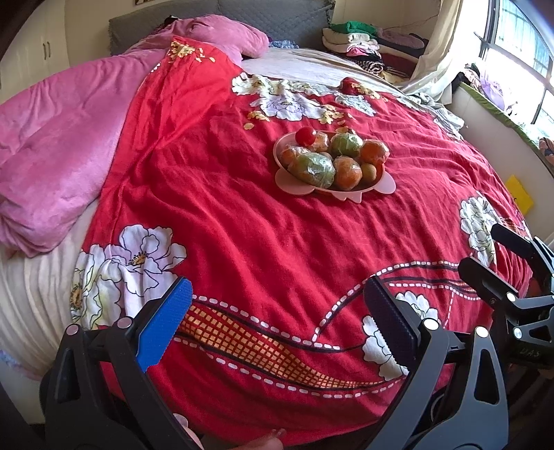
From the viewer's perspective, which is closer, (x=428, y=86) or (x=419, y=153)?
(x=419, y=153)

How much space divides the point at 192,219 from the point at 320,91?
1.676ft

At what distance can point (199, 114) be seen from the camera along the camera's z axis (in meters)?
0.341

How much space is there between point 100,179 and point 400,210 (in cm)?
39.9

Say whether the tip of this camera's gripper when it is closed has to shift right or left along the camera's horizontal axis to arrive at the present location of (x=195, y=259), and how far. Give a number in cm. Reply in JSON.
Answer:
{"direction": "left", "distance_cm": 6.9}

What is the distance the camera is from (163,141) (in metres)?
0.281

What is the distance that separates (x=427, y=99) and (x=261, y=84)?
1598mm

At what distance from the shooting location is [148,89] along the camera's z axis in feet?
0.816

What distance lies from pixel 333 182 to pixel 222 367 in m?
0.228

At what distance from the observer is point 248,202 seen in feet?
0.735

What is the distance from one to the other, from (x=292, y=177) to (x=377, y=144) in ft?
0.409

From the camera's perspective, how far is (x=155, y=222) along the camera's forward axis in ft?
0.651

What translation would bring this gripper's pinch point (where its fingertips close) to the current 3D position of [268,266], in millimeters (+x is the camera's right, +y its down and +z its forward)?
(-7, 3, 48)

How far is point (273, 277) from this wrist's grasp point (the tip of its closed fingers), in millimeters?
44

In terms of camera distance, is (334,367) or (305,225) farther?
(305,225)

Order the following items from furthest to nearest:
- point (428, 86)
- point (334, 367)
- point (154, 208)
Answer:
1. point (428, 86)
2. point (154, 208)
3. point (334, 367)

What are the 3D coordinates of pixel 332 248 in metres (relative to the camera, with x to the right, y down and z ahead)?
(0.053, 0.025, 0.200)

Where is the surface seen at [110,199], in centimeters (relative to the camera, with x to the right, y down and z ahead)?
(-22.2, -3.0, 22.1)

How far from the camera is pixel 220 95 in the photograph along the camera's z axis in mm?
390

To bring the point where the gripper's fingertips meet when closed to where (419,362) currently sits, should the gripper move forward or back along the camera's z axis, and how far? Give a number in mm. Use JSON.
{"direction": "back", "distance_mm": 86}

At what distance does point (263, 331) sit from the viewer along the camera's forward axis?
14.6 cm

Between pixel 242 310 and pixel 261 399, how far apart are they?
0.250ft

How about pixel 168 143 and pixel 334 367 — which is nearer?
pixel 334 367

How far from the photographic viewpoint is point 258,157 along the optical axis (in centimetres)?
25.9

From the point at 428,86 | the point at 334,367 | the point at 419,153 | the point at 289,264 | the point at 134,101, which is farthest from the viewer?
the point at 428,86

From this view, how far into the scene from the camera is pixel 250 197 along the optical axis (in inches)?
8.99

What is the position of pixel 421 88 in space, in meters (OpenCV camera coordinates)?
(1.126, -1.032, 1.126)
